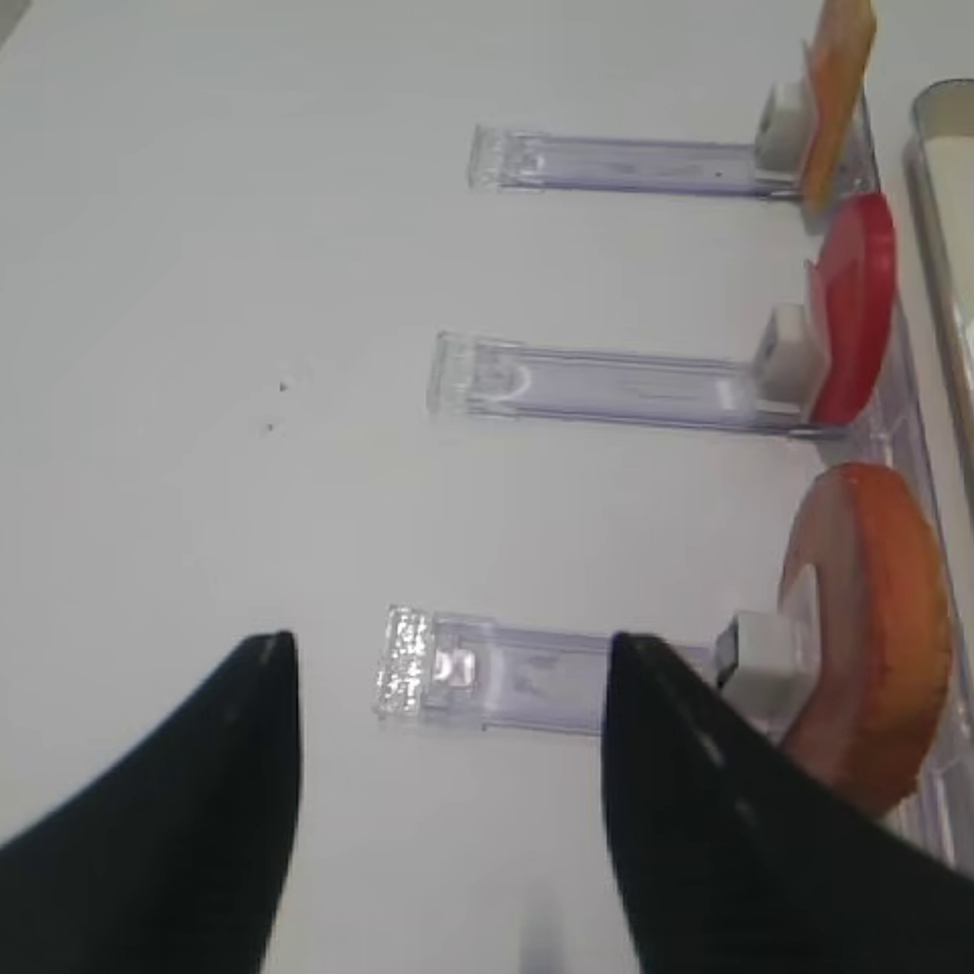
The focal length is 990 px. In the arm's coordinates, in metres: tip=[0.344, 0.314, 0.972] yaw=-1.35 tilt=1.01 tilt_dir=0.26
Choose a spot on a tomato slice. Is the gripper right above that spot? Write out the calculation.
Tomato slice: at (855, 303)
Spot straight below the gripper: (494, 960)
Gap right in the image ≈ 0.131 m
Gap up in the image ≈ 0.187 m
Image right, in the arm's axes = (cos(yaw), sin(yaw)) = (cos(-1.35), sin(-1.35)) = (0.219, -0.976)
Image up, in the arm's axes = (-sin(yaw), cos(yaw)) = (0.976, 0.219)
Move = gap right × image right + gap up × image up = 0.131 × (0.219, -0.976) + 0.187 × (0.976, 0.219) = (0.211, -0.087) m
New position = tip + move = (0.344, 0.314) + (0.211, -0.087) = (0.555, 0.227) m
Length of the move = √(0.211² + (-0.087)²) = 0.228 m
Lined up (within 0.02 m)? 0.228 ≥ 0.02, so no
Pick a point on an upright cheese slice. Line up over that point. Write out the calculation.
Upright cheese slice: at (839, 61)
Spot straight below the gripper: (494, 960)
Gap right in the image ≈ 0.154 m
Gap up in the image ≈ 0.313 m
Image right, in the arm's axes = (cos(yaw), sin(yaw)) = (cos(-1.35), sin(-1.35)) = (0.219, -0.976)
Image up, in the arm's axes = (-sin(yaw), cos(yaw)) = (0.976, 0.219)
Move = gap right × image right + gap up × image up = 0.154 × (0.219, -0.976) + 0.313 × (0.976, 0.219) = (0.339, -0.082) m
New position = tip + move = (0.344, 0.314) + (0.339, -0.082) = (0.683, 0.232) m
Length of the move = √(0.339² + (-0.082)²) = 0.349 m
Lined up already (within 0.02 m)? 0.349 ≥ 0.02, so no
